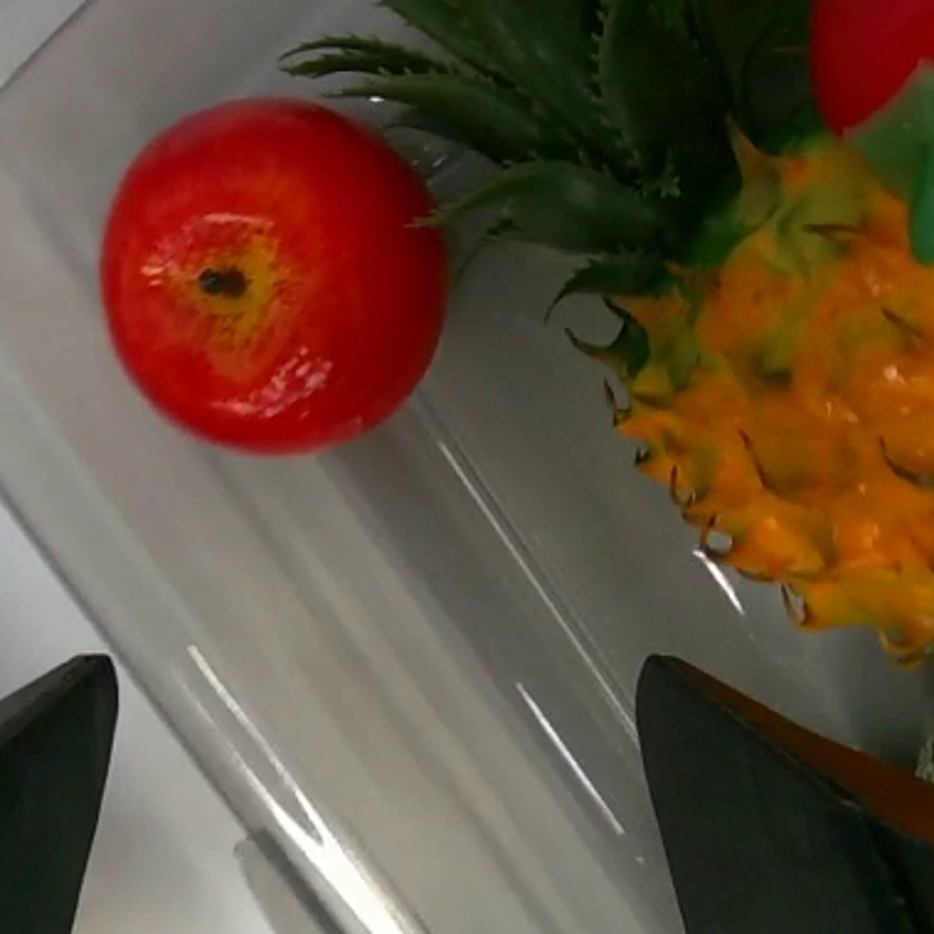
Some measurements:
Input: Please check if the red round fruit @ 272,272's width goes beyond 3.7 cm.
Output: yes
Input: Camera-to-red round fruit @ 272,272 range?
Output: 19.5 cm
